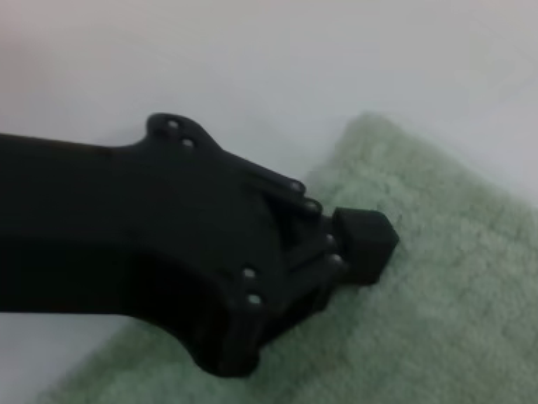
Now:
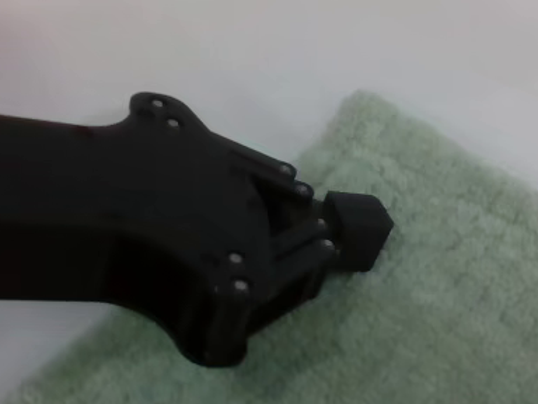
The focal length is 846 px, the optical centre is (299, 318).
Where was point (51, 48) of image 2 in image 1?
[65, 69]
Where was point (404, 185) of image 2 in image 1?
[408, 203]
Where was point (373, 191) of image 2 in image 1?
[379, 208]
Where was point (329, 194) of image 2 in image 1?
[337, 210]
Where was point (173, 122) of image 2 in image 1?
[187, 142]
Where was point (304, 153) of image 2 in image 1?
[313, 171]
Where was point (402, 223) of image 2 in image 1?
[407, 240]
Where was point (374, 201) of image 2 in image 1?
[381, 217]
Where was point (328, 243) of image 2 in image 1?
[337, 258]
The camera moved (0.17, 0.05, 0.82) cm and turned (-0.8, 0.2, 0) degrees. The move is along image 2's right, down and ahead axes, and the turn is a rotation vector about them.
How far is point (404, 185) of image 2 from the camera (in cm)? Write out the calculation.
In image 1: (408, 203)
Lens distortion: small
Without the rotation = (408, 203) rotated by (0.8, -0.2, 0) degrees = (405, 191)
Disparity in y = 191 − 185 = 6 px, too small to triangulate
Depth ≈ 27.3 cm
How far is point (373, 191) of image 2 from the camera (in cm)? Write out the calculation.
In image 1: (379, 208)
Lens distortion: small
Without the rotation = (379, 208) rotated by (0.8, -0.2, 0) degrees = (376, 196)
Disparity in y = 196 − 191 = 5 px, too small to triangulate
Depth ≈ 27.3 cm
